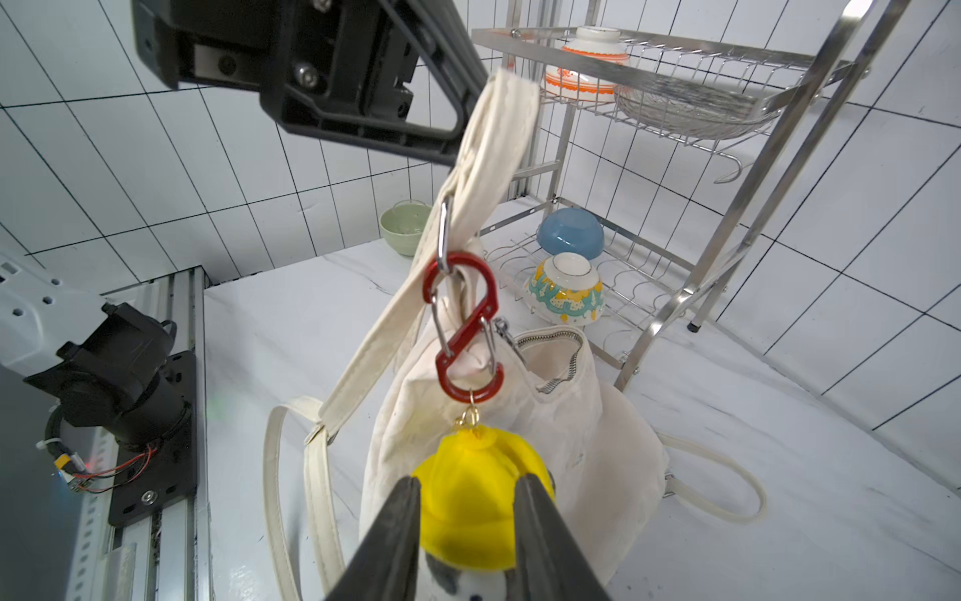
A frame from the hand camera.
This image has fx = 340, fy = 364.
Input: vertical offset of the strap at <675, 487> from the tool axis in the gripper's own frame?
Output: down by 24.2 cm
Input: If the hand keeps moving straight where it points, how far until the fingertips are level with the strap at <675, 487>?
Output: approx. 18.0 cm
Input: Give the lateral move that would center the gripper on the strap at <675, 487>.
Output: right by 22.4 cm
